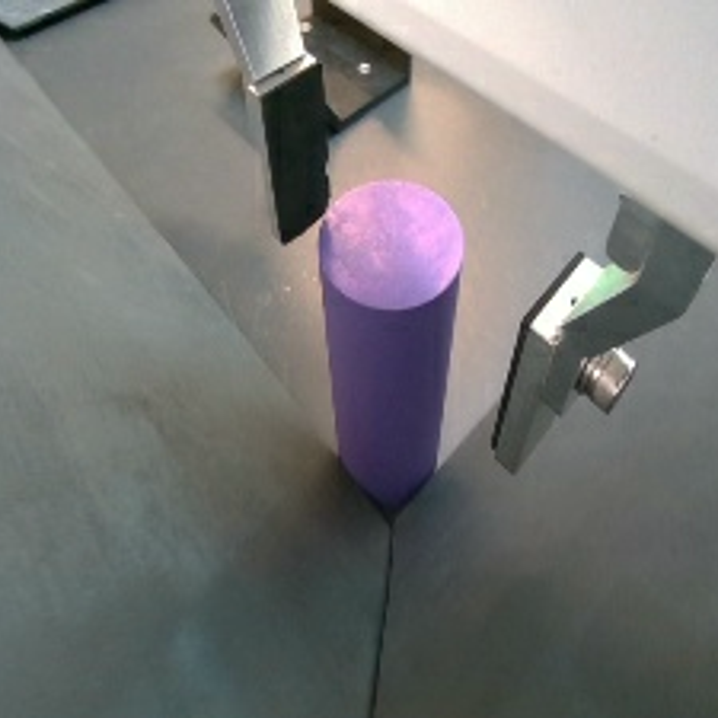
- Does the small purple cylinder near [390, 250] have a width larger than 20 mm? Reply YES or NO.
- YES
